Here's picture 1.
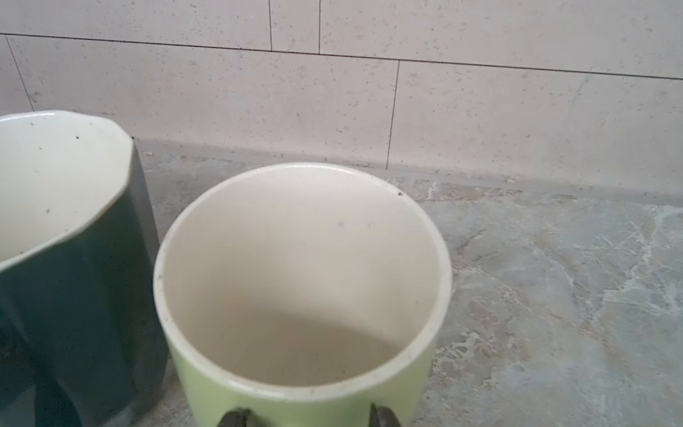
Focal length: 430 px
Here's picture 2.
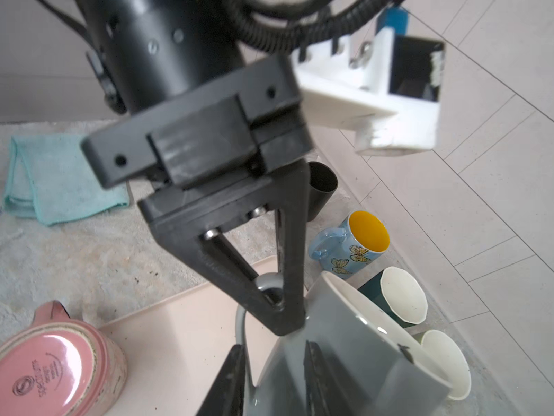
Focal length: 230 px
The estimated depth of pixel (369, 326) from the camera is 9.7 centimeters.
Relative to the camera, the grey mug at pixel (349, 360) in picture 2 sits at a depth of 9.8 centimeters.
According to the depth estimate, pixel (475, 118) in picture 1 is 34.0 centimeters from the camera.
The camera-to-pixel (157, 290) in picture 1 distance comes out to 10.9 centimeters.
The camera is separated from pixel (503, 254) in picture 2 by 43.1 centimeters.
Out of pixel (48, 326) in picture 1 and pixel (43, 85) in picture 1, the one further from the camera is pixel (43, 85) in picture 1.
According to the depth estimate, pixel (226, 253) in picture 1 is 14.2 centimeters from the camera.
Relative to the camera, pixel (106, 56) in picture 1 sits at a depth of 34.3 centimeters.
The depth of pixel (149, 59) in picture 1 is 34.1 centimeters.
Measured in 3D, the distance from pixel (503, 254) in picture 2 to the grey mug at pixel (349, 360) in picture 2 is 51.1 centimeters.
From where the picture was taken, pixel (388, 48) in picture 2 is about 10.5 centimeters away.
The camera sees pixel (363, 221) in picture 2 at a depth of 44.1 centimeters.
